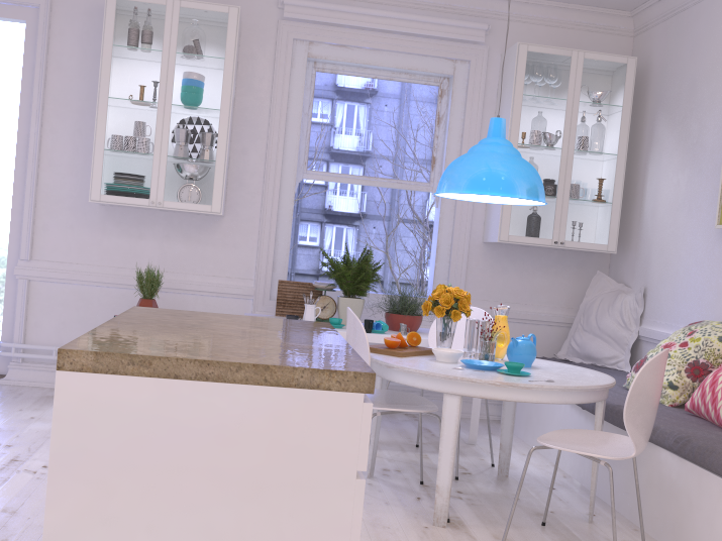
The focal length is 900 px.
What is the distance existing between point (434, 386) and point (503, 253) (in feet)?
9.16

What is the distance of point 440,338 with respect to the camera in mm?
4318

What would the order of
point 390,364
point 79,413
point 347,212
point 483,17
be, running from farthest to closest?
point 347,212, point 483,17, point 390,364, point 79,413

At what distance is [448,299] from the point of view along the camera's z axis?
168 inches

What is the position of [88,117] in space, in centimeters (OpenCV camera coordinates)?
(-180, -101, 593)

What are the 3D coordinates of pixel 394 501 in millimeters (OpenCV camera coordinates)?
(149, 1028, 3968)

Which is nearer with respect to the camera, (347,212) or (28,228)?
(28,228)

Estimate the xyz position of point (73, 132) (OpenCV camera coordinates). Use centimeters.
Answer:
(-189, -91, 592)

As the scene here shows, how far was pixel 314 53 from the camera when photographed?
20.1 feet

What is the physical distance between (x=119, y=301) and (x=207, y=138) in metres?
1.27

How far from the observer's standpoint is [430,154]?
6362 mm

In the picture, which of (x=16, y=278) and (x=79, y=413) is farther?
(x=16, y=278)

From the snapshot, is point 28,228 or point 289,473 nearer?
point 289,473

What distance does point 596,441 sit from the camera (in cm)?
353

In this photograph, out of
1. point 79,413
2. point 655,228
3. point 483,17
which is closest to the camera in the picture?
point 79,413

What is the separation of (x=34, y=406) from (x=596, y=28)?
4484mm

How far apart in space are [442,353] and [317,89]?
285 cm

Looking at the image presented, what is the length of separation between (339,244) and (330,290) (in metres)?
3.83

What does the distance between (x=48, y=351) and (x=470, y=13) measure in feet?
12.0

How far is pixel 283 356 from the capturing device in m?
2.02

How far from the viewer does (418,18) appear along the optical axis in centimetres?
605

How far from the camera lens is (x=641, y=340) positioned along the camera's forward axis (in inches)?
227

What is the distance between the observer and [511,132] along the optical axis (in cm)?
587
